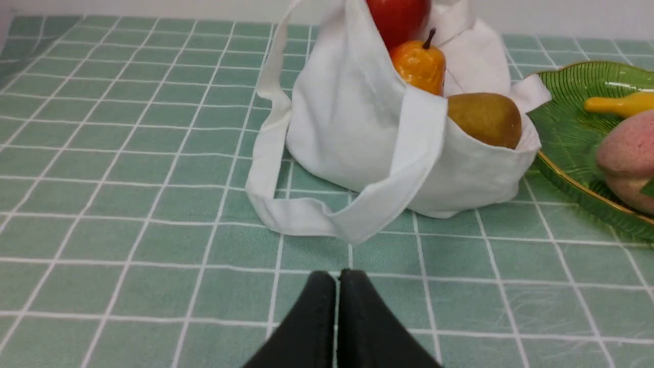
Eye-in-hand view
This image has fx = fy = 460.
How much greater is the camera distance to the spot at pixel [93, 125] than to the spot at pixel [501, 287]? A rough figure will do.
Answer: 106 millimetres
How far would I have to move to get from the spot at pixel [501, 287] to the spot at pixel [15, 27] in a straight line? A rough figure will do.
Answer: 589 millimetres
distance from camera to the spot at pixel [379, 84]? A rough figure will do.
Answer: 283 millimetres
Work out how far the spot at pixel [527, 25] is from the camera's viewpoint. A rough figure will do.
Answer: 597 millimetres
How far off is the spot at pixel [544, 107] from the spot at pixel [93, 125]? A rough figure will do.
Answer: 412 millimetres
